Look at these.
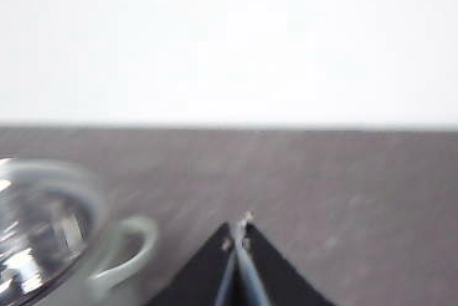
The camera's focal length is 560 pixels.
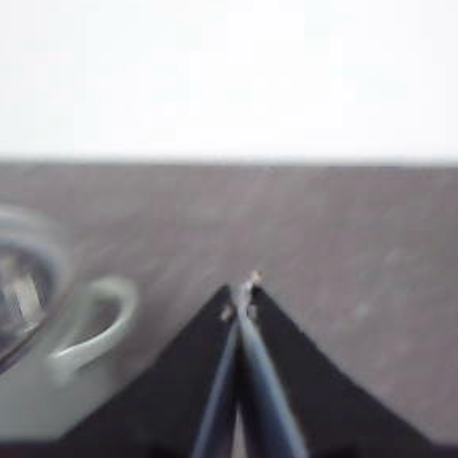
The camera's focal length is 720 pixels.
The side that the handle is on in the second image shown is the left.
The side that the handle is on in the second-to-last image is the left.
